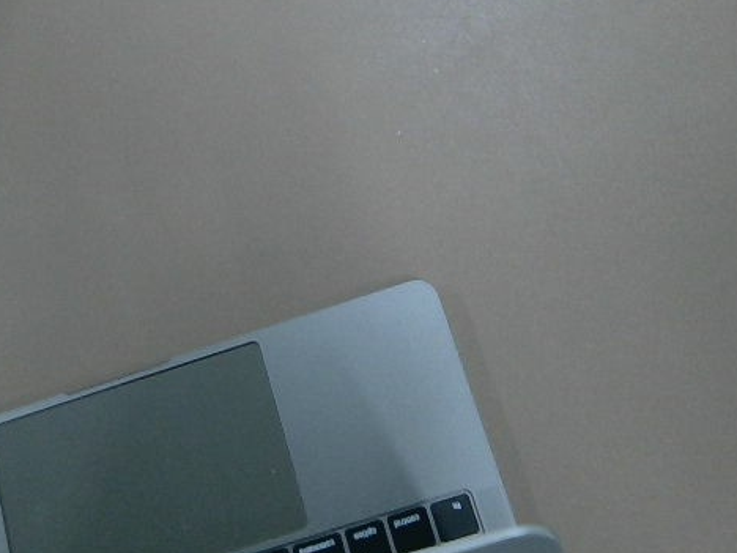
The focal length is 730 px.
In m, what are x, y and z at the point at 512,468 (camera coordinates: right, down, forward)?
(0.062, 0.083, 0.320)

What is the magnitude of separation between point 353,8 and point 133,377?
0.695 feet

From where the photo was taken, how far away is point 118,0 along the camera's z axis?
38.1 cm

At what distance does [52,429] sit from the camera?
1.096 ft

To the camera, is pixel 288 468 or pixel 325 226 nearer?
pixel 288 468

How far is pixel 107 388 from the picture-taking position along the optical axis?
0.335m

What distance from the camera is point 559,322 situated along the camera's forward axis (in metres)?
0.331

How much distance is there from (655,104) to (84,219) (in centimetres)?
28.2

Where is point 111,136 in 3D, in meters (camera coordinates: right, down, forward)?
(-0.132, -0.072, 0.368)

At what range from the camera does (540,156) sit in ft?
1.131

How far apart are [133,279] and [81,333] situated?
0.118 feet

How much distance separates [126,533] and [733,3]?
1.220ft

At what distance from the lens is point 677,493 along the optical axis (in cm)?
31.4

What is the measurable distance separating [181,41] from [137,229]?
0.102 metres

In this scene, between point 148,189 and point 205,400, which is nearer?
point 205,400

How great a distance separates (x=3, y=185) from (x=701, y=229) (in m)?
0.340

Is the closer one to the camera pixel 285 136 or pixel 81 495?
pixel 81 495

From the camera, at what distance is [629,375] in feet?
1.063

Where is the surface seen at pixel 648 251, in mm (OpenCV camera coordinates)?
(125, -11, 333)

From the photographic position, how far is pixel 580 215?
1.110ft

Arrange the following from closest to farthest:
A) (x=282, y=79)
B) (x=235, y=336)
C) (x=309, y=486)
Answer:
(x=309, y=486) < (x=235, y=336) < (x=282, y=79)

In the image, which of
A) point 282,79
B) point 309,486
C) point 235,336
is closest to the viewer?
point 309,486

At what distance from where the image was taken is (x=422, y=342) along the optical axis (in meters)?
0.326
